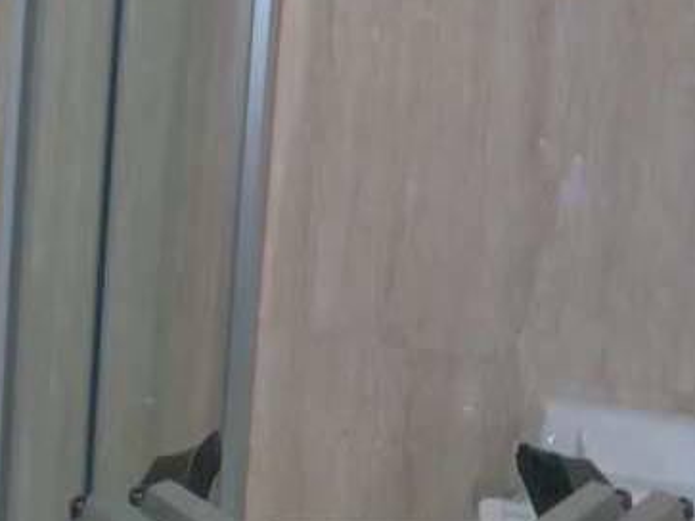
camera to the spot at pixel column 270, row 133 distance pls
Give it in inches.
Seen from the camera, the spot at pixel column 270, row 133 lies at a depth of 33.5 in.
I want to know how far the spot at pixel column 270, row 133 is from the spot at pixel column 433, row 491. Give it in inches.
The spot at pixel column 270, row 133 and the spot at pixel column 433, row 491 are 16.7 in apart.
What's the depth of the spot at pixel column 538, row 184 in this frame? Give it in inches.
The spot at pixel column 538, row 184 sits 32.0 in from the camera.
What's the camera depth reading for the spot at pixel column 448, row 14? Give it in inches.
From where the picture was taken, the spot at pixel column 448, row 14 is about 32.3 in away.
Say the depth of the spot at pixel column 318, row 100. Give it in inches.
From where the picture was taken, the spot at pixel column 318, row 100 is about 33.3 in away.
